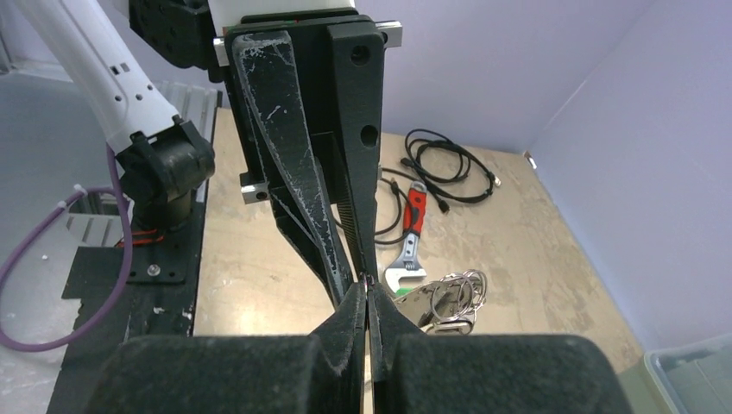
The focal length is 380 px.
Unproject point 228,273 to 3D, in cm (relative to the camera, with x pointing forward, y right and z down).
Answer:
(47.9, -18.6, 7.9)

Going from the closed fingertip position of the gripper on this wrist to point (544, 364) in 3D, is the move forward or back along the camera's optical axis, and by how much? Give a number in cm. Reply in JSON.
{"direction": "back", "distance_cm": 11.6}

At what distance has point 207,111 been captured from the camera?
2.121 feet

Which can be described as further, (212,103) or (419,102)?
(419,102)

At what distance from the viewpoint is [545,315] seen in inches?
24.27

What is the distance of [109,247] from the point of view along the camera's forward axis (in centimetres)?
44.1

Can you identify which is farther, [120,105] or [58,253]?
[58,253]

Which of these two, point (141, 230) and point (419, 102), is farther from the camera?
point (419, 102)

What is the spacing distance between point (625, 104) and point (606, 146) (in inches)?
3.34

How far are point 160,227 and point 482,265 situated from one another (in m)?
0.49

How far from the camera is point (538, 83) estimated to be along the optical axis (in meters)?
0.80

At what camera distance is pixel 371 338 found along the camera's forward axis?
0.09m

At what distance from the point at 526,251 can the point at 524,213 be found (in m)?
0.10

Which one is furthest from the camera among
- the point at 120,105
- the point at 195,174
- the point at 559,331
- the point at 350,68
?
the point at 559,331

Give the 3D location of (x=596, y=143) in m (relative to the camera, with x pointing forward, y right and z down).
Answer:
(0.782, 0.471, -0.144)

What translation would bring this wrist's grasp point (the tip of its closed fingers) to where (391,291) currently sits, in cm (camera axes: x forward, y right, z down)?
(38.5, 2.8, 8.6)

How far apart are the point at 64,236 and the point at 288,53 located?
45.6 centimetres

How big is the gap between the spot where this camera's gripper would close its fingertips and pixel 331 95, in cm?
7.5

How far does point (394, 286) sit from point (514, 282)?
236 millimetres

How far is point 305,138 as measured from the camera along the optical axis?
0.468 feet

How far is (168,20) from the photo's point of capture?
0.24 m

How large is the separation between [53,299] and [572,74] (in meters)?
0.95

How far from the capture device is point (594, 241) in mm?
770

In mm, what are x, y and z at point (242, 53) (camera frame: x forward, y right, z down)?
(129, -45, -55)

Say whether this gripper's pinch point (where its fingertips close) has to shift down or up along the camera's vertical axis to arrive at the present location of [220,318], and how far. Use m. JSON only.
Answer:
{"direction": "down", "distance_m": 0.100}

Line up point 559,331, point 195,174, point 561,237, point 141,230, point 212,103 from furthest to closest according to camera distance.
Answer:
point 561,237
point 212,103
point 559,331
point 141,230
point 195,174

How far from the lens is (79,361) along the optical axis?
14.31 inches
